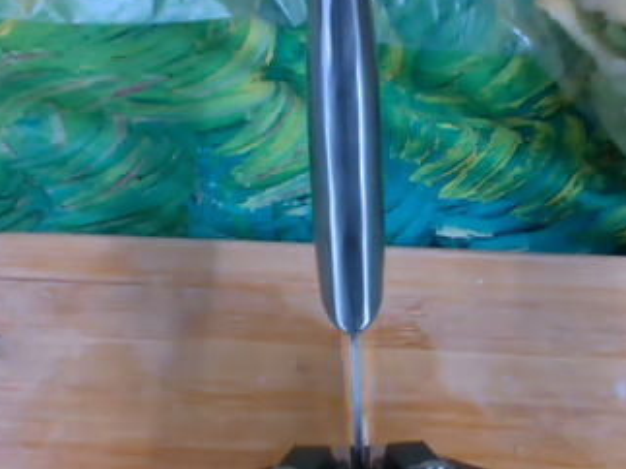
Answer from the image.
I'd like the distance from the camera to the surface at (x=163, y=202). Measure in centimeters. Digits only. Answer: 35.0
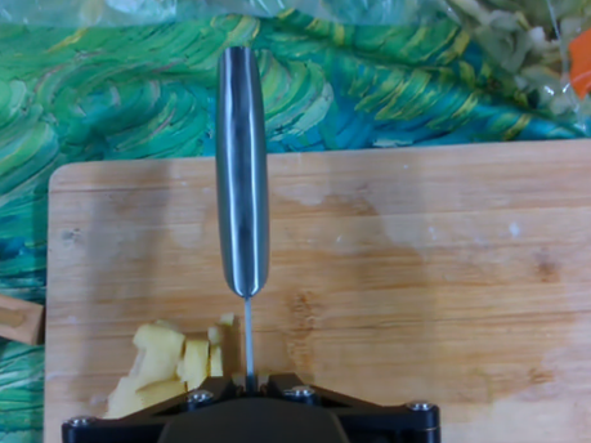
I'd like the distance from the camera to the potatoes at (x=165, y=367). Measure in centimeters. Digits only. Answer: 28.2
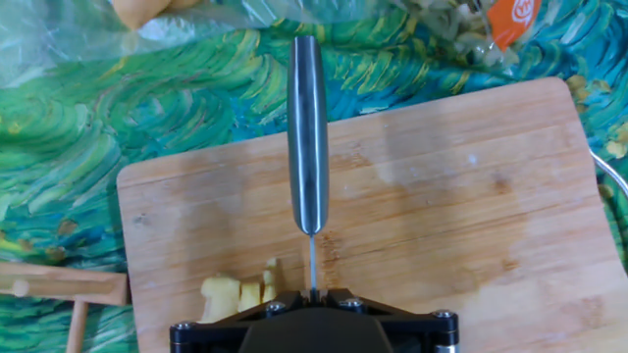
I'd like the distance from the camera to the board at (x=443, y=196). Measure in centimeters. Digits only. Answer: 30.2
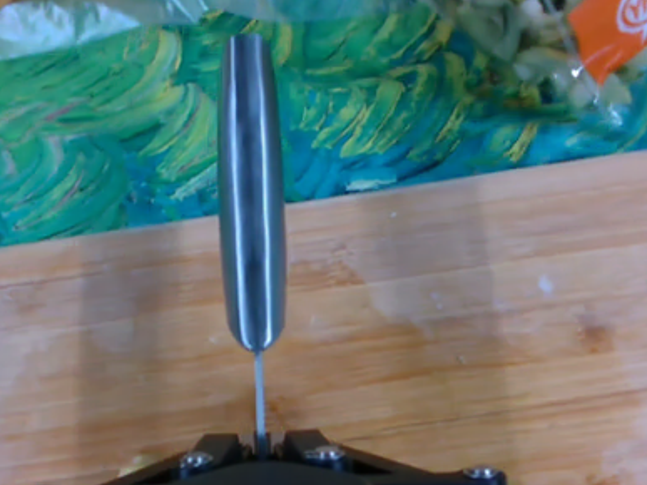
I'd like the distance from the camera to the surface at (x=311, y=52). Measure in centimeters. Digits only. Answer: 33.5
